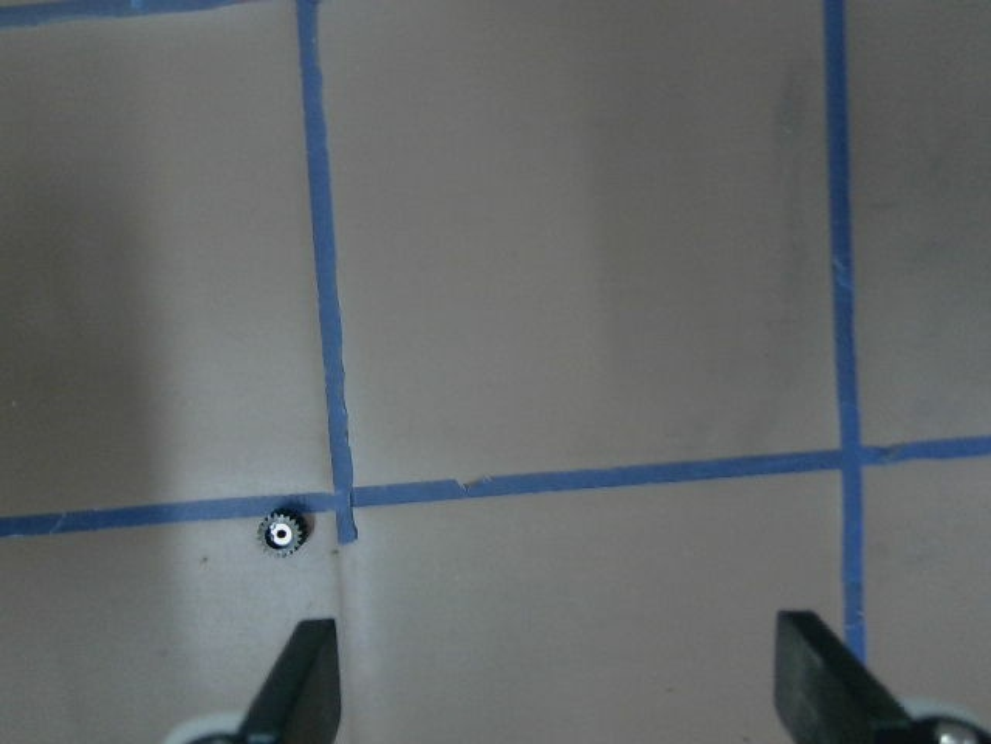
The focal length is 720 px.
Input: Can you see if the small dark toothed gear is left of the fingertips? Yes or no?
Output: Yes.
